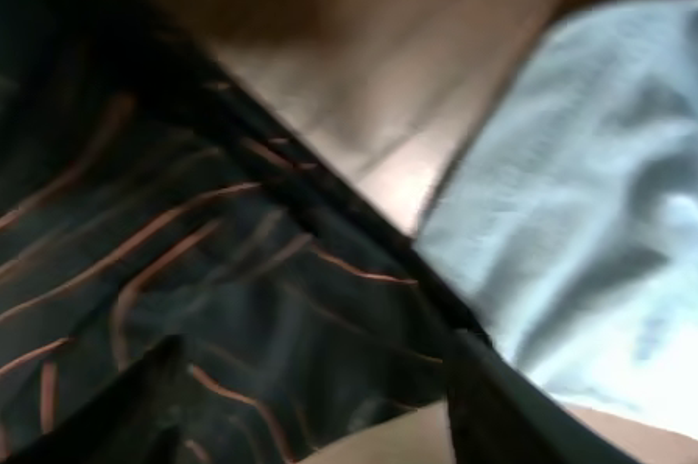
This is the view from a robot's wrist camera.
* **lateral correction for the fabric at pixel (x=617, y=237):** 8cm to the right
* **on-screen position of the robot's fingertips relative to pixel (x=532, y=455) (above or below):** above
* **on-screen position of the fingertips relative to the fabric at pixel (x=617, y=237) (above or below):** below
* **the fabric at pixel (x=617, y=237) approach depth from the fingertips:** 4cm
